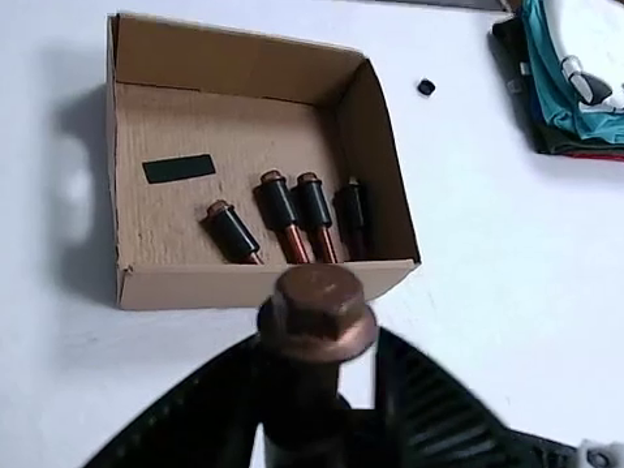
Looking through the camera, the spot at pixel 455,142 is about 22.5 inches away.
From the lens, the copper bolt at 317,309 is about 4.2 inches away.
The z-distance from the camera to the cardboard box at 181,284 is 13.8 inches.
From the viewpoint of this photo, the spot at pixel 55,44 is 18.5 inches away.
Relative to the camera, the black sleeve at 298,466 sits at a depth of 4.8 inches.
